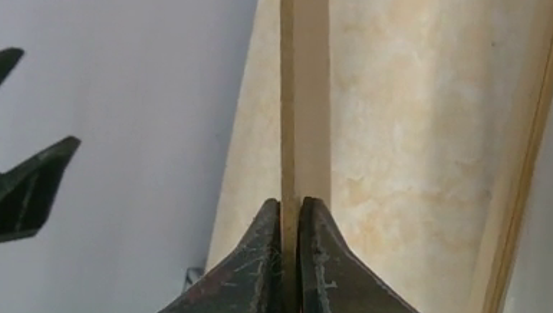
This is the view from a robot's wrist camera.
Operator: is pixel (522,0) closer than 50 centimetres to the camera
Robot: Yes.
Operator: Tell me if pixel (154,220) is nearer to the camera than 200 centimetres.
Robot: Yes.
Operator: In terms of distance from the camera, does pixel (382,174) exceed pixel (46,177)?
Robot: Yes.
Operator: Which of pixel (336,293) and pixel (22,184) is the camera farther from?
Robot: Pixel (22,184).
